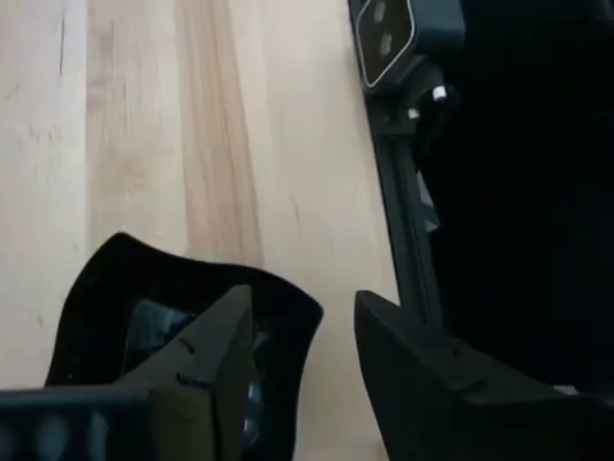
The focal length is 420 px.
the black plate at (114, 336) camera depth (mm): 181
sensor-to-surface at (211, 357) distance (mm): 67
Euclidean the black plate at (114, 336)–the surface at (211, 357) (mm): 138
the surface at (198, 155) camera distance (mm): 222
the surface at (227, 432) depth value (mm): 75
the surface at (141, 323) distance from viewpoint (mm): 187
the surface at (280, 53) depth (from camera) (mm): 255
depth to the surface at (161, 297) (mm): 191
